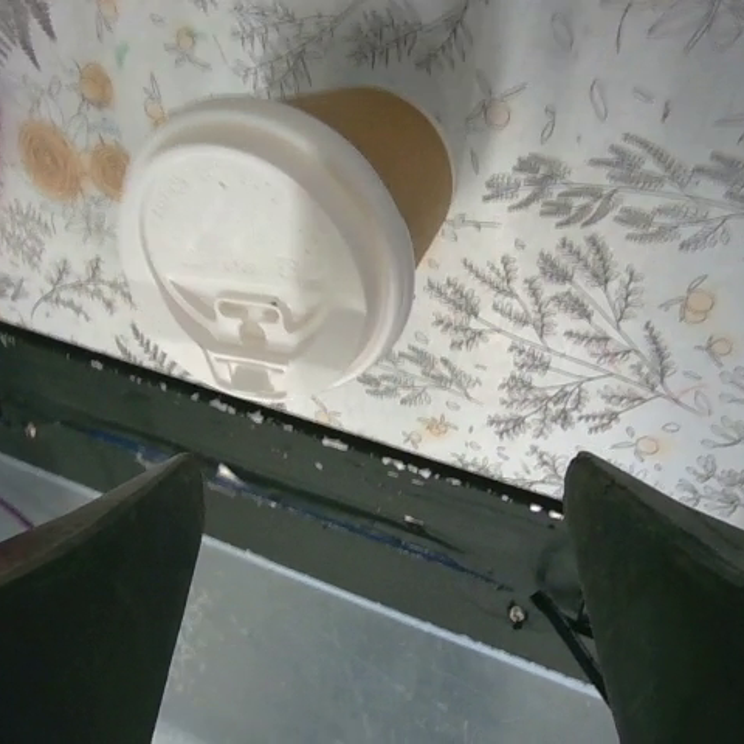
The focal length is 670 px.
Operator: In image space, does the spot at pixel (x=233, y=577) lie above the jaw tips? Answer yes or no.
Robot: No.
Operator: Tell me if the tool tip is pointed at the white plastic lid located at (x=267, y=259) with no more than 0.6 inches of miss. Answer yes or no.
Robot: no
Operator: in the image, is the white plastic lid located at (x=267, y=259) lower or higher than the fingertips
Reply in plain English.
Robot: In the image, the white plastic lid located at (x=267, y=259) appears higher than the fingertips.
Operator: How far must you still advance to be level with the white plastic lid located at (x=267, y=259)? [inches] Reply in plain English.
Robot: Along the gripper's pointing direction, the white plastic lid located at (x=267, y=259) lies ahead of the fingertips by 2.3 inches.
